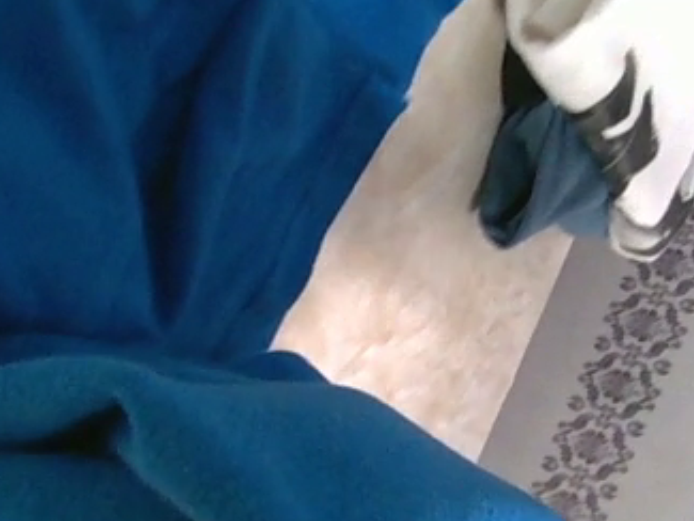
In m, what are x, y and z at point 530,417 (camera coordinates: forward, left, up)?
(0.766, -0.169, -0.145)

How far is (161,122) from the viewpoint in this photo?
9.73 inches

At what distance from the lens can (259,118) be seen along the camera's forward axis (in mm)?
271

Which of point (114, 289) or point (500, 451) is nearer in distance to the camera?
point (114, 289)

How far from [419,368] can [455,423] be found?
0.12m

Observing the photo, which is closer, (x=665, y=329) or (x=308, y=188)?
(x=308, y=188)

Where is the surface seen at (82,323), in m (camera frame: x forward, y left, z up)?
(0.227, 0.072, -0.017)

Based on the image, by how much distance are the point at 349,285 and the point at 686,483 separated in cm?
45.8

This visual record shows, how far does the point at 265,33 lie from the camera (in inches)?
10.20

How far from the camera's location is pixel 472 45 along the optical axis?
42.0 centimetres

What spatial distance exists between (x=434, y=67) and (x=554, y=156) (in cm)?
10.5

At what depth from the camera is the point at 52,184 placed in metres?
0.21

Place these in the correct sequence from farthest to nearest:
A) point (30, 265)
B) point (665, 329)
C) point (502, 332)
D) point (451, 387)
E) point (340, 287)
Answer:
point (665, 329) → point (502, 332) → point (451, 387) → point (340, 287) → point (30, 265)

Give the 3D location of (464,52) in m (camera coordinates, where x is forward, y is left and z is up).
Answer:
(0.413, -0.057, 0.100)

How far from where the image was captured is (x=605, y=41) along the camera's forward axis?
1.299 ft

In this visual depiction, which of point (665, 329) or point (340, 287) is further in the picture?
point (665, 329)

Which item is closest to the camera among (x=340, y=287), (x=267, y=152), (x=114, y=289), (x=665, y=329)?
(x=114, y=289)

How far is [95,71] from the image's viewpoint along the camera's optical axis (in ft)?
0.69

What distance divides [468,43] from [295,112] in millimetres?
159

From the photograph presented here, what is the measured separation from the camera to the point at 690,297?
737mm

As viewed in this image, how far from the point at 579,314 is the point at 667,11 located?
39.6 cm

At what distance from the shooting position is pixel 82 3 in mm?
205

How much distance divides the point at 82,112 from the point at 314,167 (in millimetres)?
116
